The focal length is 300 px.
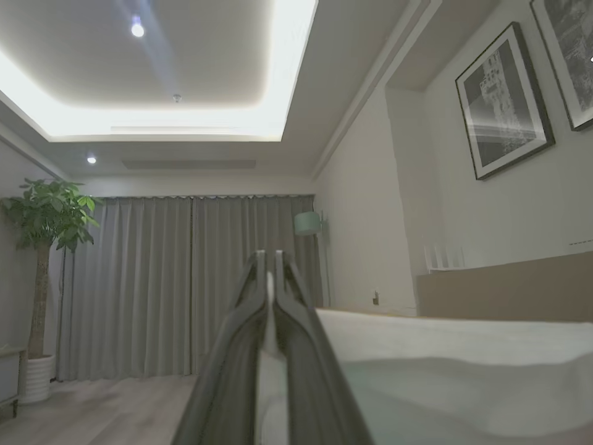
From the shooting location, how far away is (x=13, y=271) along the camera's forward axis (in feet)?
7.62

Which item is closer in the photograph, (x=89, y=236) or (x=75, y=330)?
(x=89, y=236)

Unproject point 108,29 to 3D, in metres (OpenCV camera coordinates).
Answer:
(-1.216, -1.255, 1.867)

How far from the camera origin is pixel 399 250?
194.2 centimetres

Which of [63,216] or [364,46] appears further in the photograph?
[63,216]

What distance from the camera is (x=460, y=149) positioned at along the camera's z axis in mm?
1817

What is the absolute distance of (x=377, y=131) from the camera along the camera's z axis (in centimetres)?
221.7

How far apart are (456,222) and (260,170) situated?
2393mm

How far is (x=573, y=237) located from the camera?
1220 mm

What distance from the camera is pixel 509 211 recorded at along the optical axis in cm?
151.2

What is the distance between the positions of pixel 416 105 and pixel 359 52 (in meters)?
0.52

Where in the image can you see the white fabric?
(461,370)

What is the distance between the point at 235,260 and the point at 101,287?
1.52 m

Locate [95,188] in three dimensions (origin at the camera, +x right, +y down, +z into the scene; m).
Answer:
(-2.359, -0.409, 3.355)

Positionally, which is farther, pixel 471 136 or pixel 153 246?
pixel 153 246

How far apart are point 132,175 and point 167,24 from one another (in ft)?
6.79

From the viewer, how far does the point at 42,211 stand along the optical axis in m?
2.38

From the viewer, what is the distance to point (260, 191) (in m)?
3.75
